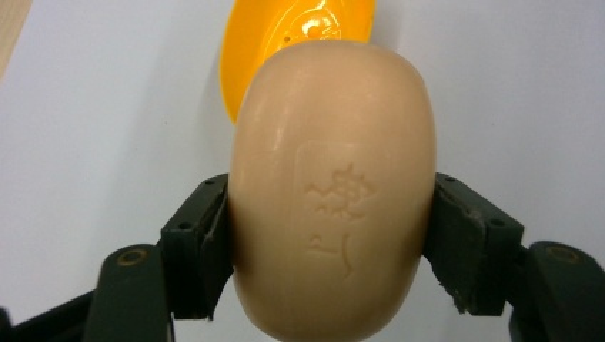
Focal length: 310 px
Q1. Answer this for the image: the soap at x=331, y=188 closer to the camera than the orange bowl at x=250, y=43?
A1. yes

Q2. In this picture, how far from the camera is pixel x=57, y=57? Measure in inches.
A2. around 10.1 inches

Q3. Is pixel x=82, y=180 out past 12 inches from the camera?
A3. no

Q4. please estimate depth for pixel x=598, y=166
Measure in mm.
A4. around 185 millimetres

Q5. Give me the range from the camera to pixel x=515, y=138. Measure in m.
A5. around 0.194 metres

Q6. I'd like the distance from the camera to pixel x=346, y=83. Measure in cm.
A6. around 7.6 centimetres

